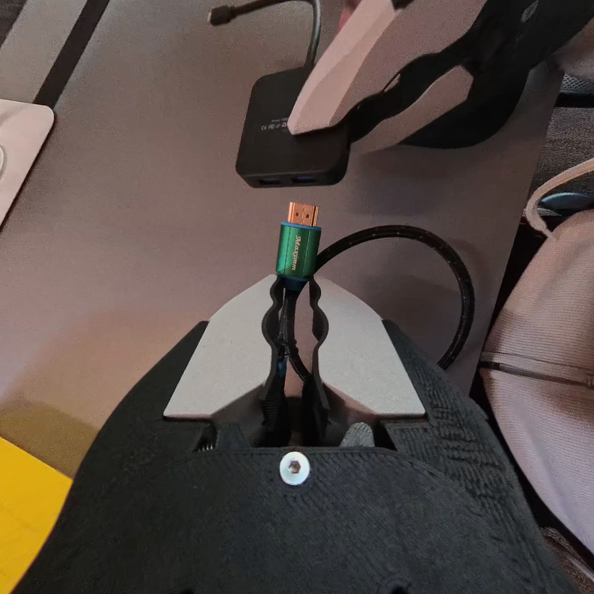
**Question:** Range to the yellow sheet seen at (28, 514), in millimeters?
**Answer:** Depth: 178 millimeters.

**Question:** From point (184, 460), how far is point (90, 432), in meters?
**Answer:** About 0.269 meters.

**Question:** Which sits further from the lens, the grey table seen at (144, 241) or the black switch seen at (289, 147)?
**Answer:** The grey table.

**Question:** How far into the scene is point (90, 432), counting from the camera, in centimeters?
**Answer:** It's roughly 23.5 centimeters from the lens.

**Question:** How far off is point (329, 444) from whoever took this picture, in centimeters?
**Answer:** Estimated at 17.1 centimeters.

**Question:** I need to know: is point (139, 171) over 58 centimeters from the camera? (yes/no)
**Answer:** no

